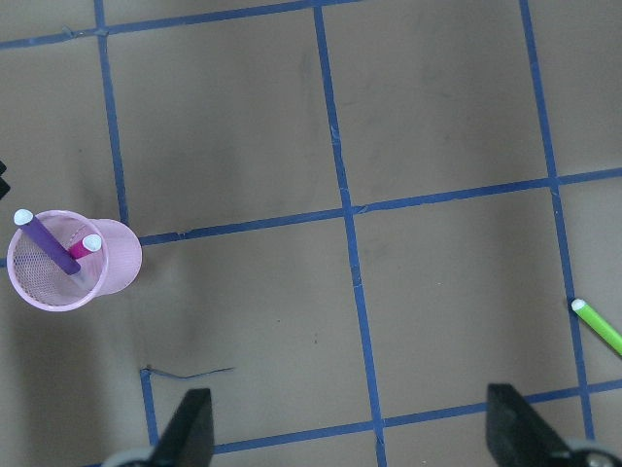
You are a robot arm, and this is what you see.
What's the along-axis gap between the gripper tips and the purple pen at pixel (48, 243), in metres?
0.229 metres
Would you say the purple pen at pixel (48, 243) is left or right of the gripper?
left
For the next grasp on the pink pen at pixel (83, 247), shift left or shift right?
left
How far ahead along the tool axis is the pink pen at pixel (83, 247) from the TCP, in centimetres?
24.4 centimetres
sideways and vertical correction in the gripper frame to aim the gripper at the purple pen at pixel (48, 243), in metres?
0.239 metres to the left, 0.024 metres up
